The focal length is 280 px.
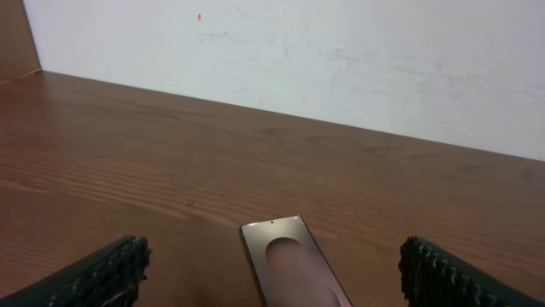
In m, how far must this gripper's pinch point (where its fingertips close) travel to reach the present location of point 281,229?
0.223

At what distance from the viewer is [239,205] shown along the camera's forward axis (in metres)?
0.349

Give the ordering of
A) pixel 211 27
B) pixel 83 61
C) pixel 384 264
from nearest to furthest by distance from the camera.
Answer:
pixel 384 264
pixel 211 27
pixel 83 61

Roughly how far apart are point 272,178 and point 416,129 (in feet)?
1.310

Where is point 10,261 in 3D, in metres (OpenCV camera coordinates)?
(-0.232, 0.094, 0.241)

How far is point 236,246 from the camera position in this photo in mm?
296

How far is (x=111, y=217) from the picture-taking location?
29.9 centimetres

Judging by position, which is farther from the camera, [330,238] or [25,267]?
[330,238]

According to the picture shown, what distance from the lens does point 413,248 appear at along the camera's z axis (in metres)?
0.093

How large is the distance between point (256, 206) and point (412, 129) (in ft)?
1.464

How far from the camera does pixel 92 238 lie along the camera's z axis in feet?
0.897

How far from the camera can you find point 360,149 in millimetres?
535

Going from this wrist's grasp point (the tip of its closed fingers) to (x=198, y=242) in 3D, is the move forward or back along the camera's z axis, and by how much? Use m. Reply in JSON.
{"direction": "forward", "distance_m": 0.195}

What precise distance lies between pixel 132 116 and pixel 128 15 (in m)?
0.211

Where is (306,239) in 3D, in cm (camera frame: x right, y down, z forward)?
(3.6, 9.5, 30.8)

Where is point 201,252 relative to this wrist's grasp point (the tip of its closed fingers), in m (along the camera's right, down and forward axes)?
(-0.074, 0.067, 0.186)

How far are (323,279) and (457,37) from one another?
52.4 centimetres

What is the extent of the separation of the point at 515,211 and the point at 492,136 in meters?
0.246

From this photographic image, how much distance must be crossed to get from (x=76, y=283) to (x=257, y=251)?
0.765 feet

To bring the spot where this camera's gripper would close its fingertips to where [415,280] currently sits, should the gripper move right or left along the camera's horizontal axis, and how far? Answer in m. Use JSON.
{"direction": "right", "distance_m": 0.048}

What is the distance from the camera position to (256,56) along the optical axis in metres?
0.563

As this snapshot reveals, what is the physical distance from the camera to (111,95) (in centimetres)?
54.9

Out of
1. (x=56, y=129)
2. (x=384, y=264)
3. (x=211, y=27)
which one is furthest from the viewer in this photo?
(x=211, y=27)

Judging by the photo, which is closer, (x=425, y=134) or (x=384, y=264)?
(x=384, y=264)

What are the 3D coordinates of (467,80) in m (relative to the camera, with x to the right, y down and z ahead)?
(0.397, -0.150, 0.564)

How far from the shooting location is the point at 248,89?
0.597 metres
